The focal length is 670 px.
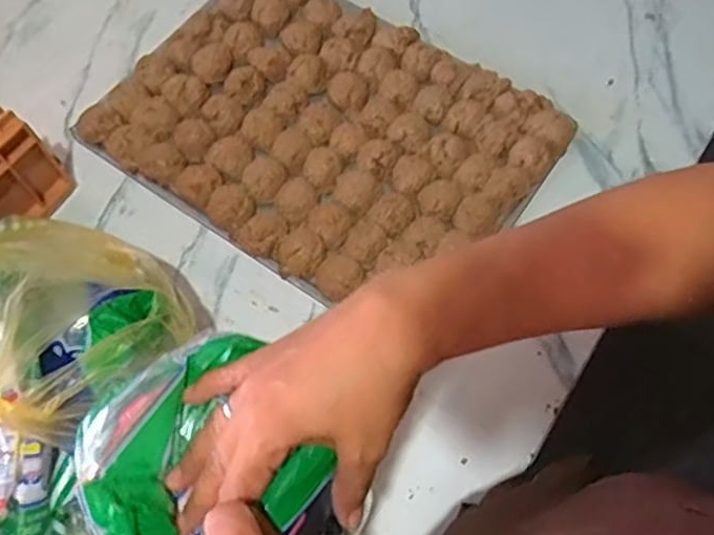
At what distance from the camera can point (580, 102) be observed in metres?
0.736

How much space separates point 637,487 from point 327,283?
404 millimetres

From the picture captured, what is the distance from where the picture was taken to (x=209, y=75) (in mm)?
742

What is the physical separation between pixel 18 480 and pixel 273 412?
0.264 metres

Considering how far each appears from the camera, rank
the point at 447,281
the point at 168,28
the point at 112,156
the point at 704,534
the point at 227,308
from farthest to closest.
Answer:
the point at 168,28
the point at 112,156
the point at 227,308
the point at 447,281
the point at 704,534

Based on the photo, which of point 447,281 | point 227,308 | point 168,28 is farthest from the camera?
point 168,28

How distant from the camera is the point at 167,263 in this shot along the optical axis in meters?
0.672

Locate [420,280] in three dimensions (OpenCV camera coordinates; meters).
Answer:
(0.032, 0.006, 0.325)

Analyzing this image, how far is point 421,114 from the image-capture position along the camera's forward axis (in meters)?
0.700

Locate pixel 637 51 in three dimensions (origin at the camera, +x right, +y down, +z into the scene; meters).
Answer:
(0.327, -0.251, 0.754)

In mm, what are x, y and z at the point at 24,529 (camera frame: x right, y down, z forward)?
(-227, 179, 477)

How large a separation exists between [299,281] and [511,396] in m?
0.225

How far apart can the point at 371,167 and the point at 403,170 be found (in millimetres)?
33

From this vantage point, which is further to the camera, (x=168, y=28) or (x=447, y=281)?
(x=168, y=28)

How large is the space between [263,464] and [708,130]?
624 mm

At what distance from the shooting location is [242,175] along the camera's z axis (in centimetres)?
69.3

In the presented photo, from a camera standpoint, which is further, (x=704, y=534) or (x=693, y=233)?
(x=693, y=233)

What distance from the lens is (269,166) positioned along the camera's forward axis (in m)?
0.692

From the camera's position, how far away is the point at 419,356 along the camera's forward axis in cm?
32.0

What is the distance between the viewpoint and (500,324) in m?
0.329

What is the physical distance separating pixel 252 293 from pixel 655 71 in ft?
1.679

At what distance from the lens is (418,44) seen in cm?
75.0

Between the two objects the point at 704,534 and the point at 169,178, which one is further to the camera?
the point at 169,178
